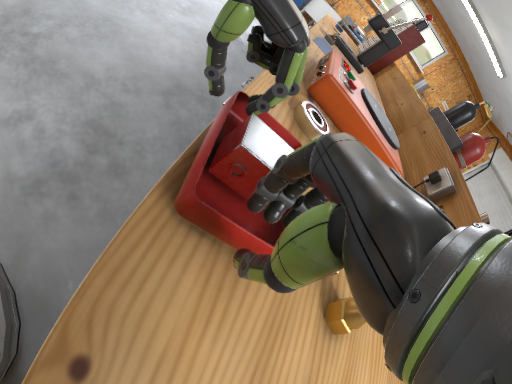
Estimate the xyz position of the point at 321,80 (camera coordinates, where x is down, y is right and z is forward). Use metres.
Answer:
(-0.227, 0.133, 0.490)

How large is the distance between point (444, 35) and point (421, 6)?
2.181 ft

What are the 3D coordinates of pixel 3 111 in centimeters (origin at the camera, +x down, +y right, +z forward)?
(-35.2, -110.4, 72.7)

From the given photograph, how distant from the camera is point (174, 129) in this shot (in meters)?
1.40

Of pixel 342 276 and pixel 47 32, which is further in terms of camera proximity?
pixel 47 32

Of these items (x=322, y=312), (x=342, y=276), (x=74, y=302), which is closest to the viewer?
(x=74, y=302)

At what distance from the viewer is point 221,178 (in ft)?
0.80

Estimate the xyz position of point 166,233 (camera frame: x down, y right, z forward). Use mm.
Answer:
(32, -68, 191)

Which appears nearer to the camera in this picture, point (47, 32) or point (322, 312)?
point (322, 312)

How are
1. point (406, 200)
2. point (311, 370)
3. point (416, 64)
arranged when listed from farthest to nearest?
1. point (416, 64)
2. point (311, 370)
3. point (406, 200)

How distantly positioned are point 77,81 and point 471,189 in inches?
201.60

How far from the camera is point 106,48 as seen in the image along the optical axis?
124.9 cm

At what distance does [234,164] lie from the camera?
223 mm

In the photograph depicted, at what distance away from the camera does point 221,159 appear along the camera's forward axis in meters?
0.23

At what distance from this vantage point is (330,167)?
0.374 feet

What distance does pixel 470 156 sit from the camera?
2.976ft

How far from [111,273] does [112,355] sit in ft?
0.18

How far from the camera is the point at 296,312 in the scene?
249 millimetres

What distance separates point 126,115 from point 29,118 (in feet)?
1.68

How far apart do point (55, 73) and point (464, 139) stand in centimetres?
201.7

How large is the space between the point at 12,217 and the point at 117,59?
108.2 cm

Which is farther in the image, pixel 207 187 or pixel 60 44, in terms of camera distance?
pixel 60 44

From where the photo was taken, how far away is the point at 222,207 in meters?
0.24
